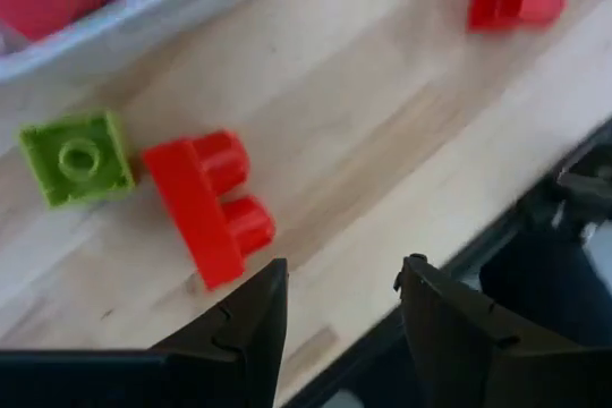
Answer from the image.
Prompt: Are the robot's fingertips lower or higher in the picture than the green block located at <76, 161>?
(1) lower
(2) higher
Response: (1) lower

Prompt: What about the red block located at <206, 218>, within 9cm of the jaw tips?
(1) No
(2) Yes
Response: (2) Yes

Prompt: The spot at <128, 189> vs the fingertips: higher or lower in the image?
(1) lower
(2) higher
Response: (2) higher

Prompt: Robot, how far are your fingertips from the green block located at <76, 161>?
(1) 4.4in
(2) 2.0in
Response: (1) 4.4in

